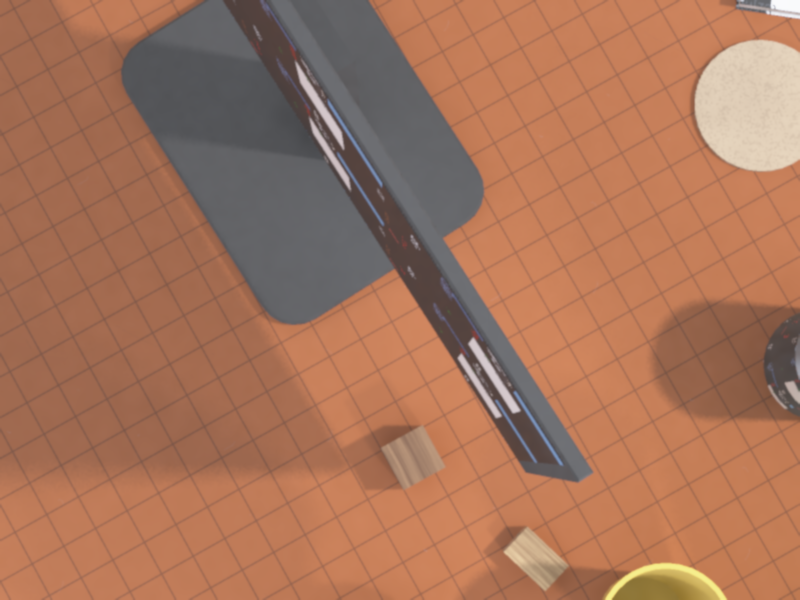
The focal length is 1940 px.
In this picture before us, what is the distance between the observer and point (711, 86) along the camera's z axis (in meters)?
1.30

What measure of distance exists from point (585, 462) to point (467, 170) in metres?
0.49

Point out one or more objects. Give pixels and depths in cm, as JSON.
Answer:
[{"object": "block", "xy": [535, 558], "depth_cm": 126.4}, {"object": "monitor", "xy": [303, 201], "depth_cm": 128.8}]

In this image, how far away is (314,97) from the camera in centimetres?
92.1

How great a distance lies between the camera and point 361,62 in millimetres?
1295

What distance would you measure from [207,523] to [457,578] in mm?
169

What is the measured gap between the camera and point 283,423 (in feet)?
4.22

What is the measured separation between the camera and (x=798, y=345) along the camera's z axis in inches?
46.66

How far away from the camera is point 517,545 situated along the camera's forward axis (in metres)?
1.26

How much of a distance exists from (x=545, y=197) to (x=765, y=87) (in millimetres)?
165

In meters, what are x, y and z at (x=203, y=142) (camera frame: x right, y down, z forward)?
(-0.131, -0.105, 1.291)

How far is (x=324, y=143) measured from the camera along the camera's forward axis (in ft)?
3.48

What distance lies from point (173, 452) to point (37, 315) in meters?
0.13

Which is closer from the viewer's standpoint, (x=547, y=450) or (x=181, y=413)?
(x=547, y=450)

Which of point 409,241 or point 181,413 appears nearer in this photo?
point 409,241

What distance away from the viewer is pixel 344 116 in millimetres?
836

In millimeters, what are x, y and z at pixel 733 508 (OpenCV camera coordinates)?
(220, 138, 1284)

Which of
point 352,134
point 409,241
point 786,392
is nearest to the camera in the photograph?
point 352,134
